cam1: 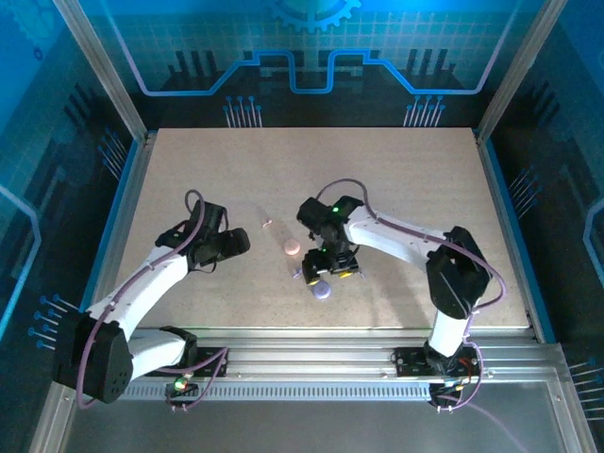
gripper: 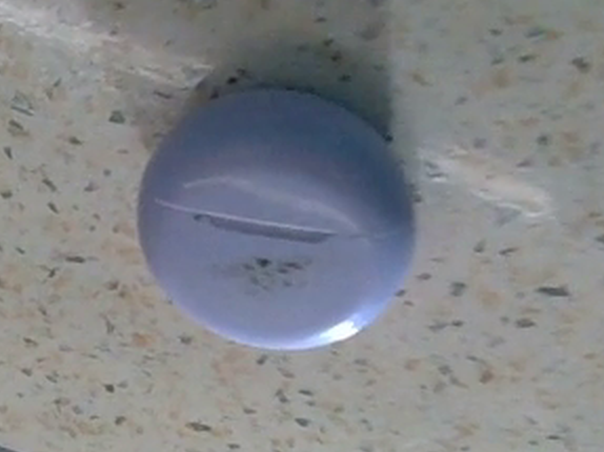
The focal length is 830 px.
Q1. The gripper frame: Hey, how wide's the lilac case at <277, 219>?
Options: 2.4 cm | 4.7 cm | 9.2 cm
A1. 4.7 cm

